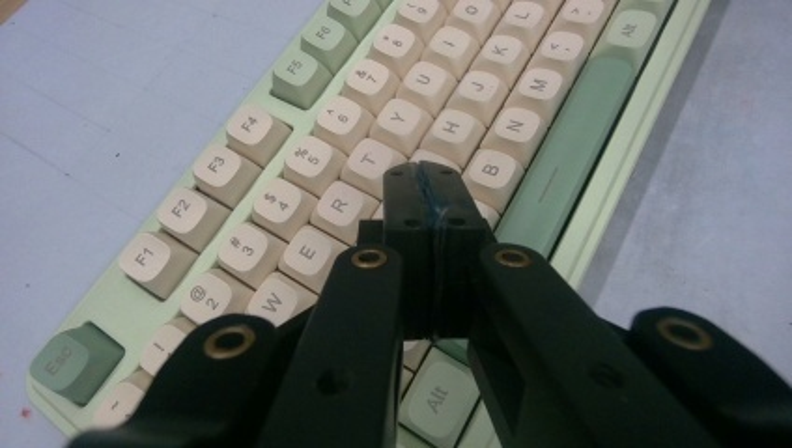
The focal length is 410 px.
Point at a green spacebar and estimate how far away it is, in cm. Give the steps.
Position in the image: (548, 191)
Endpoints: (547, 142), (593, 166)
Size in the image = sqrt((593 - 547)^2 + (166 - 142)^2) = 52 px
Physical size: about 1.6 cm
Depth = focal length * physical size / size in the image = 410 * 1.6 / 52 = 12.6 cm
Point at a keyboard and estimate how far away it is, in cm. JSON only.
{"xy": [507, 88], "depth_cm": 14.6}
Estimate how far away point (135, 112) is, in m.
0.217
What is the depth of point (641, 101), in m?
0.141
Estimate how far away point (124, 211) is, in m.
0.191
